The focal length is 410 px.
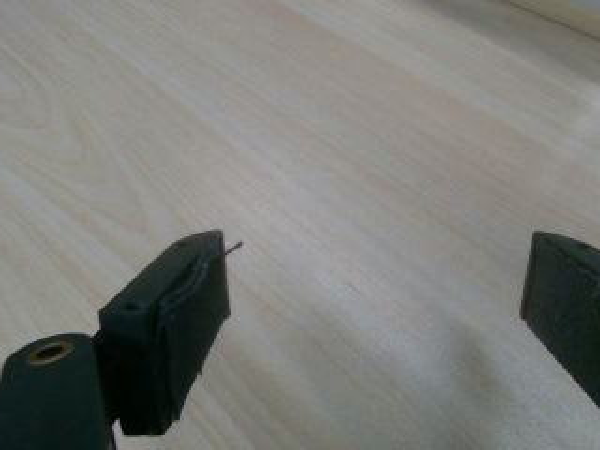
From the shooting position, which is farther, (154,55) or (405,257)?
(154,55)

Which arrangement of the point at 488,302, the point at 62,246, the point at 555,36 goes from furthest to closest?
the point at 555,36 → the point at 62,246 → the point at 488,302

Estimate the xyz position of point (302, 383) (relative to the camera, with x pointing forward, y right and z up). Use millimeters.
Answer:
(121, 1, -47)

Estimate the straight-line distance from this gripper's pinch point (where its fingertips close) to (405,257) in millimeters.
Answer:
32

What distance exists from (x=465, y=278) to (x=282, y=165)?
3.18 inches

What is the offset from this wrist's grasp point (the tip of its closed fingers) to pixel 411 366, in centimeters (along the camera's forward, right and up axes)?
(0.8, 1.4, -3.6)

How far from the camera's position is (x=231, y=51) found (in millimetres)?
201

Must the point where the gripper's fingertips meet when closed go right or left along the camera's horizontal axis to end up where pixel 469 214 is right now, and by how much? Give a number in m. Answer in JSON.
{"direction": "right", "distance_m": 0.042}

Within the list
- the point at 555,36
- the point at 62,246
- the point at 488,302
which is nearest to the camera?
the point at 488,302

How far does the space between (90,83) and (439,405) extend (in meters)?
0.199

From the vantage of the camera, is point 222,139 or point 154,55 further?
point 154,55

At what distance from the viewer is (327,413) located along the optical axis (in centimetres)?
11.6

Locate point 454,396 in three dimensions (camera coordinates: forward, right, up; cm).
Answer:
(11.4, 4.5, -5.0)

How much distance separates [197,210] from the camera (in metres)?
0.156

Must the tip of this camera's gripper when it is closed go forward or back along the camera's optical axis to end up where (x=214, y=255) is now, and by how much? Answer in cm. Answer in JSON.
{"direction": "back", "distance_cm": 2.5}

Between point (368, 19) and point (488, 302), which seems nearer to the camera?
point (488, 302)

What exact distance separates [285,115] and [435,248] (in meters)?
0.085

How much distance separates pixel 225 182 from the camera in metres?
0.161

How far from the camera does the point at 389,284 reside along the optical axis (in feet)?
0.437

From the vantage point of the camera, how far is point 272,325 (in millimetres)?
131

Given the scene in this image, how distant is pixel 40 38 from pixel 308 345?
0.210m

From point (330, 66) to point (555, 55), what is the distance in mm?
105

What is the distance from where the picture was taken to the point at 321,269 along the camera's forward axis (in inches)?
5.46

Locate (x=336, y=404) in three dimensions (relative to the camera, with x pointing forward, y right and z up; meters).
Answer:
(0.117, 0.011, -0.052)

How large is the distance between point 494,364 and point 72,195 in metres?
0.162

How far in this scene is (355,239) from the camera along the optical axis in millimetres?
143

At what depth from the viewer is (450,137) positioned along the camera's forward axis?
16.1 cm
